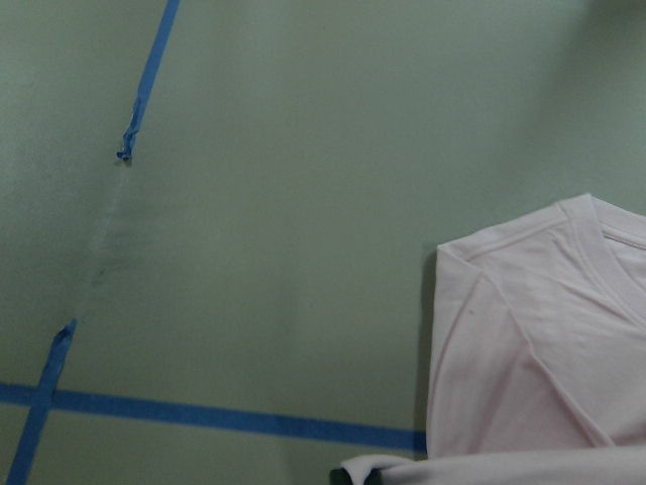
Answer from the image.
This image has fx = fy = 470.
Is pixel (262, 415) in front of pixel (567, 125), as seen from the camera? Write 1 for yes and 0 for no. 1
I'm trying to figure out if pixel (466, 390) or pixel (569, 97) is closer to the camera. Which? Pixel (466, 390).
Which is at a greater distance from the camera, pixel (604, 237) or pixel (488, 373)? Pixel (604, 237).
